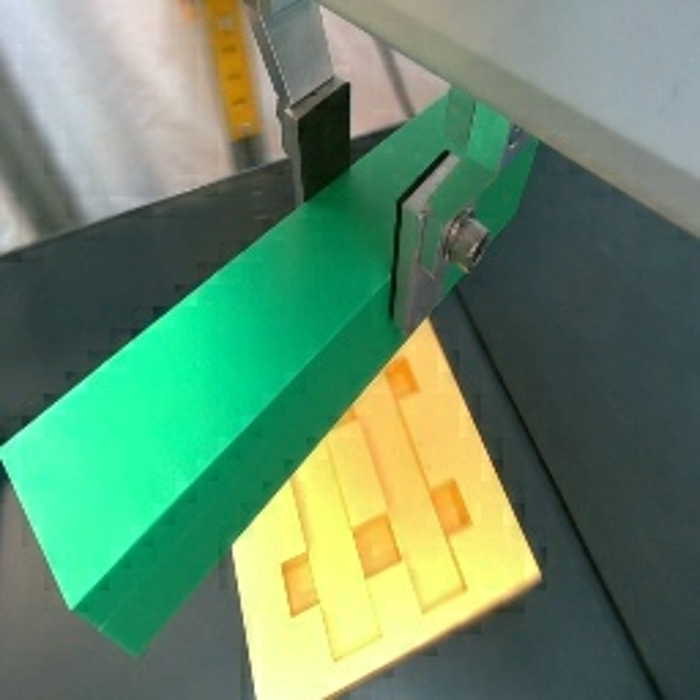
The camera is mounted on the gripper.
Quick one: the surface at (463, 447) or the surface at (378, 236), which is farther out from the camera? surface at (463, 447)
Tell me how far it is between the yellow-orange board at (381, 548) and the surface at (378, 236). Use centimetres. 27.0
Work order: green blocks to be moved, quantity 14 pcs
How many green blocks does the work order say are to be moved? 14 pcs
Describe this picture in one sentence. A gripper holds a long green block above a yellow-orange board with recessed slots, which rests on a dark surface.
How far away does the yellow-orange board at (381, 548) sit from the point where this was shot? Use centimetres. 36.7
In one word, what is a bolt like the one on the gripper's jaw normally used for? Fastening
